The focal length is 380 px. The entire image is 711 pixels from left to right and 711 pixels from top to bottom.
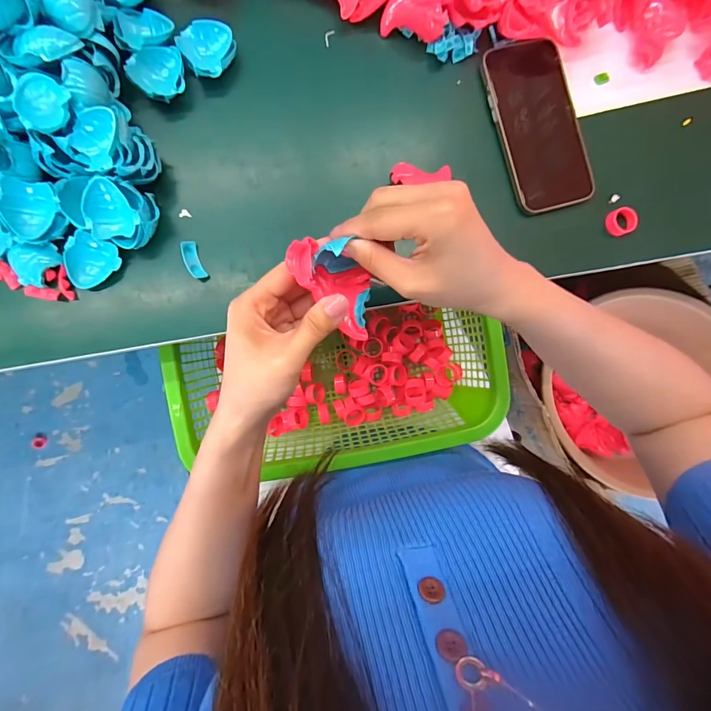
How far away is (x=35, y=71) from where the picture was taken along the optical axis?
0.889 ft

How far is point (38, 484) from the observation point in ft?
3.310

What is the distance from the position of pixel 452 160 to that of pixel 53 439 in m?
1.181

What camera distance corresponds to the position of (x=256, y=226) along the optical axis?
33.6 centimetres

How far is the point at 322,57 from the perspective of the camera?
345mm

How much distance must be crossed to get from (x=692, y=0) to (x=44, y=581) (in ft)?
5.395

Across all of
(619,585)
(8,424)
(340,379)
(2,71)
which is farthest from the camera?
(8,424)

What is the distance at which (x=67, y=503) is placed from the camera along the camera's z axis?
3.307 feet

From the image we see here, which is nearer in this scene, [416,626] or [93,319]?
[416,626]

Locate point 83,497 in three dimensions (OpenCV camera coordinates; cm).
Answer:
(-71.9, 37.3, 101.0)

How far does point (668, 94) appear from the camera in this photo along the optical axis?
0.387 meters

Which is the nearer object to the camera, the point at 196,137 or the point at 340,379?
the point at 196,137

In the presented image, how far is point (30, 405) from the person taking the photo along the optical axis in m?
1.013

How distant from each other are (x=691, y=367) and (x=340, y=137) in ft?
1.141

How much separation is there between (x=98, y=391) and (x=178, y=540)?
910 millimetres

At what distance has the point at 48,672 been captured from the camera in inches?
41.62

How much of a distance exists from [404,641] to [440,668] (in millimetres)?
20

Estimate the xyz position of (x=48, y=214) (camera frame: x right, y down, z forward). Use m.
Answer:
(-0.245, -0.113, 0.296)

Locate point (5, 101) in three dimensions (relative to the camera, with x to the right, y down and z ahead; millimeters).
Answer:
(-254, -185, 266)

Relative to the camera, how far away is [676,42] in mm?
393

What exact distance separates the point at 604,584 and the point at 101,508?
1175mm

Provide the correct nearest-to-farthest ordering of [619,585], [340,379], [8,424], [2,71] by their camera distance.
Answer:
1. [619,585]
2. [2,71]
3. [340,379]
4. [8,424]

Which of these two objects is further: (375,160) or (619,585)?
(375,160)
